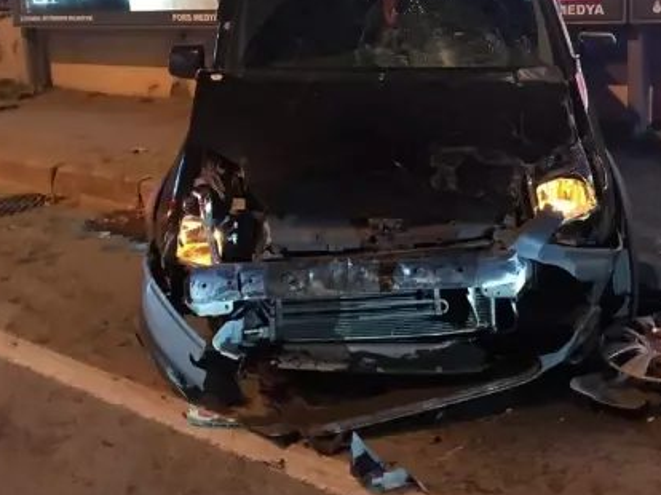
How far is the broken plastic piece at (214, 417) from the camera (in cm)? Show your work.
Endpoints: (184, 413), (239, 425)
Actual size ~ 22.9 cm
Apparent size = sqrt((239 - 184)**2 + (425 - 413)**2) = 56 px
Focal length ~ 940 px
Depth = focal length * actual size / apparent size = 940 * 22.9 / 56 = 384.4 cm
